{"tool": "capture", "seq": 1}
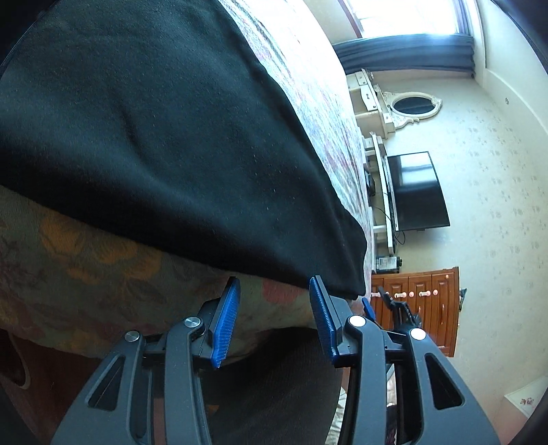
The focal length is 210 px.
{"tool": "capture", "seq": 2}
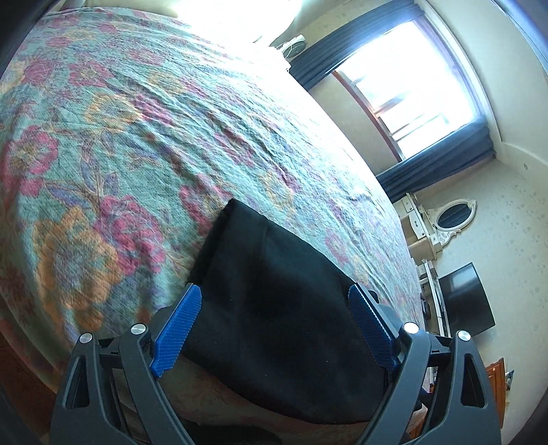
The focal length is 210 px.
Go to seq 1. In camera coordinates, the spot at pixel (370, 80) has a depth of 229 cm.
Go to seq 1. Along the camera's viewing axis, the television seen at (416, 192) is 160 cm out.
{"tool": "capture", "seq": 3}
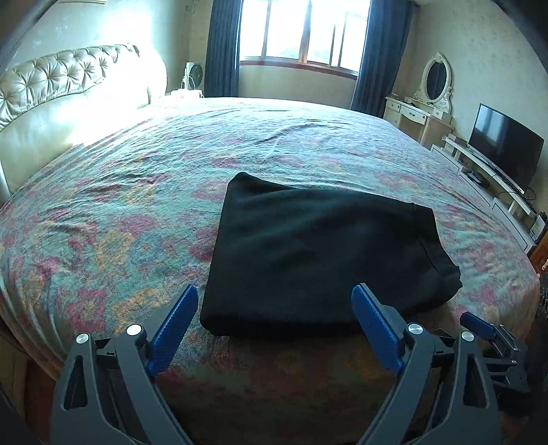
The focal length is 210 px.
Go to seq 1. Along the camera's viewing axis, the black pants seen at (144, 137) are 8 cm out.
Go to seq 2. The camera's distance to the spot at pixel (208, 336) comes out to 13 cm.
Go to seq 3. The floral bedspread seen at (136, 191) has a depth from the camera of 35 cm.
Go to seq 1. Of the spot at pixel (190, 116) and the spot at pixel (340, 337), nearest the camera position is the spot at pixel (340, 337).
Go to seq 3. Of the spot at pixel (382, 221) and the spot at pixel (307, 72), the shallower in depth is the spot at pixel (382, 221).
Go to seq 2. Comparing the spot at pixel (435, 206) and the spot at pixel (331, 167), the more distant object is the spot at pixel (435, 206).
